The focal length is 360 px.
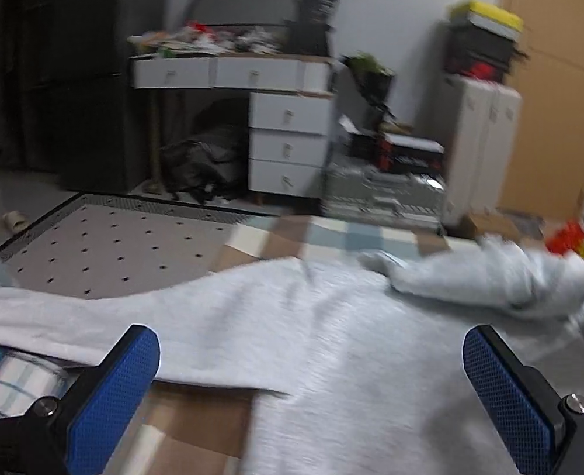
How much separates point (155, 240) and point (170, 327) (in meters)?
1.041

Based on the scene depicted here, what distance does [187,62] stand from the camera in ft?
4.358

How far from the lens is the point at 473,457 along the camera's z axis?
211 millimetres

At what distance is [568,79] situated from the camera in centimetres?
146.0

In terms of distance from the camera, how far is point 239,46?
138.5 centimetres

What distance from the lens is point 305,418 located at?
9.67 inches

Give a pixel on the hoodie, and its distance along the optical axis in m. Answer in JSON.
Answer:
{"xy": [369, 413], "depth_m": 0.255}

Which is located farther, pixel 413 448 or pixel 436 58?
pixel 436 58

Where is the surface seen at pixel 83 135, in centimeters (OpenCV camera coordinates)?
(-106.6, -50.5, 154.1)

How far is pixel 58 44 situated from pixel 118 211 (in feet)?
3.163

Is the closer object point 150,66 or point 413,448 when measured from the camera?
point 413,448

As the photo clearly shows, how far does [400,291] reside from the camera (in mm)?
389

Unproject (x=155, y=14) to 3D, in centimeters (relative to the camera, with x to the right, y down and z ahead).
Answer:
(-73.4, -115.6, 151.8)

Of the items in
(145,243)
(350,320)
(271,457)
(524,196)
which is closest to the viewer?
(271,457)

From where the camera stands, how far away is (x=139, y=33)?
142.9 cm

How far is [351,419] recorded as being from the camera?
249 millimetres

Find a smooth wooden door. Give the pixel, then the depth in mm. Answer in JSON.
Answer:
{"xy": [559, 62], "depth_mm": 1432}

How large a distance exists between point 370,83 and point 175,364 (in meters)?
1.538

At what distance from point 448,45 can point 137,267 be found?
1.695m
